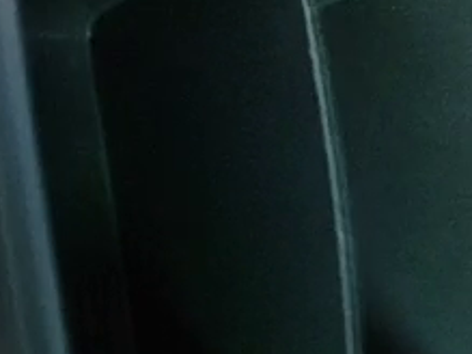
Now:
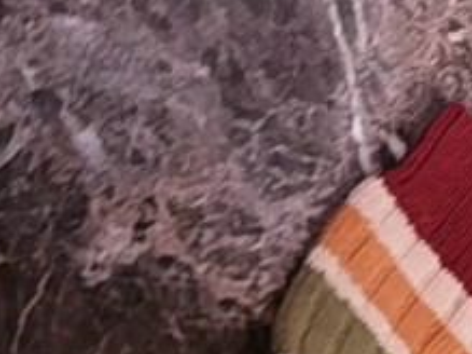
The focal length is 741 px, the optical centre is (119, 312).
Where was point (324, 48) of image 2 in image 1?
out of view
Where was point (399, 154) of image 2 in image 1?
out of view
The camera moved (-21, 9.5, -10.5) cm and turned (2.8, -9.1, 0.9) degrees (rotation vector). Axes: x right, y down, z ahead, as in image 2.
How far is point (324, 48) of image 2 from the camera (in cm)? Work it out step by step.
Match in image 1: out of view, so can't triangulate
Depth ≈ 19.7 cm
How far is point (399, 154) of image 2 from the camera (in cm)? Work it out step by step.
Match in image 1: out of view, so can't triangulate
Depth ≈ 20.8 cm
